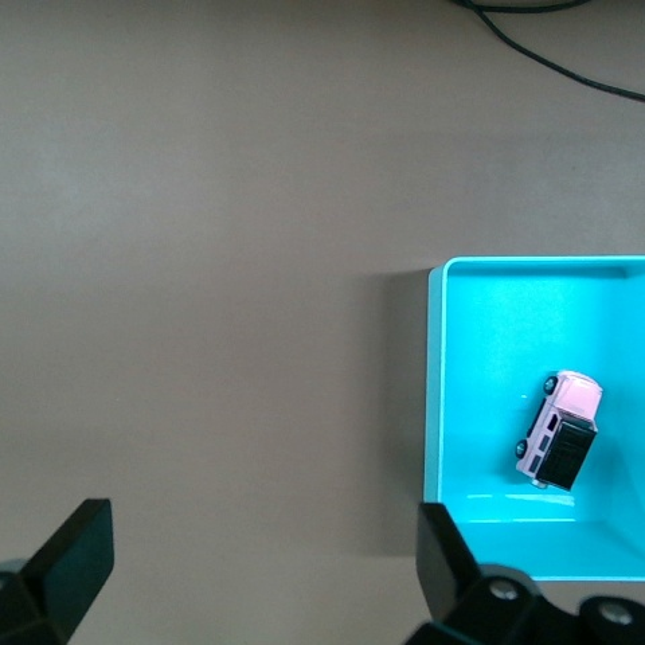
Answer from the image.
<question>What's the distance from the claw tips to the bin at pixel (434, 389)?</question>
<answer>The gap between the jaw tips and the bin at pixel (434, 389) is about 344 millimetres.</answer>
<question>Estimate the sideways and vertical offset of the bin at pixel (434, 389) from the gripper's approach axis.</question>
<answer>In the gripper's frame, pointing the fingers straight at the bin at pixel (434, 389) calls for a shift of 134 millimetres right and 37 millimetres down.</answer>
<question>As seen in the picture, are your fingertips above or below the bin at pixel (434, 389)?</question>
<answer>The fingertips appear below the bin at pixel (434, 389) in the picture.</answer>
